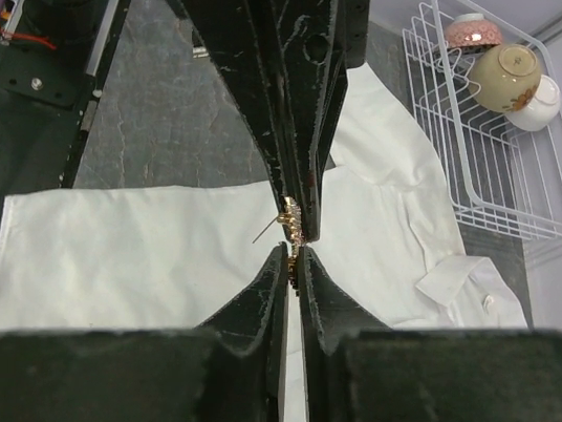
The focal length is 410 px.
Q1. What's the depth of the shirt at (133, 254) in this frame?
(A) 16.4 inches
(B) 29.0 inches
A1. (A)

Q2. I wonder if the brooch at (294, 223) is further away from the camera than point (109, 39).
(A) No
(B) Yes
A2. (A)

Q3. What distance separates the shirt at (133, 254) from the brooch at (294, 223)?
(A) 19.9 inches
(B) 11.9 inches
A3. (B)

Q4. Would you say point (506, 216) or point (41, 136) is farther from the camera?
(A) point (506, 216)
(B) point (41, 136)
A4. (A)

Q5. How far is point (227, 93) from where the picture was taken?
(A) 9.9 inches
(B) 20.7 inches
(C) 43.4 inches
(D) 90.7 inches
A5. (B)

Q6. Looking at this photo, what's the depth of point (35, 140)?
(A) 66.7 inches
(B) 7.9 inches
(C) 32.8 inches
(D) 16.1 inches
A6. (D)

